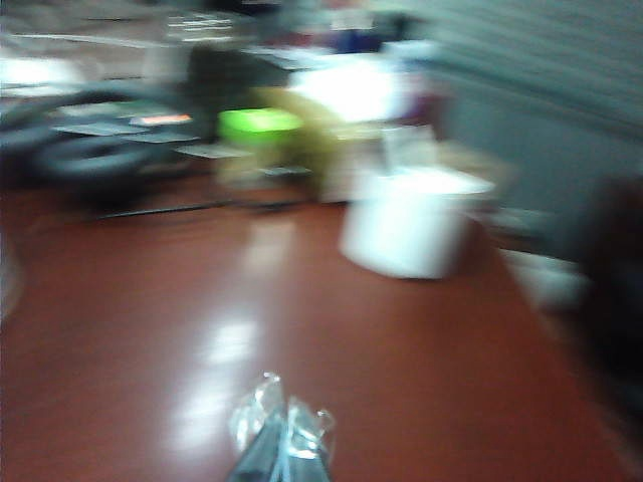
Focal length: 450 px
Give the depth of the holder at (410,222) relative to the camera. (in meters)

0.422 m

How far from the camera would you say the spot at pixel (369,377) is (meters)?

0.319 m

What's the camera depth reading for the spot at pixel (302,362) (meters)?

0.316 m

